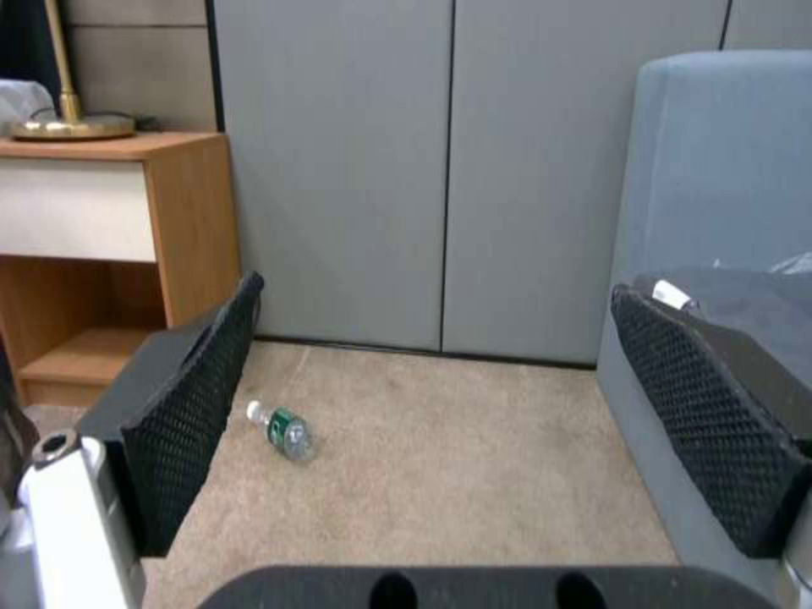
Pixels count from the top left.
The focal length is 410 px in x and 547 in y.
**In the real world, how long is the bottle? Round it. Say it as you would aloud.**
Six inches

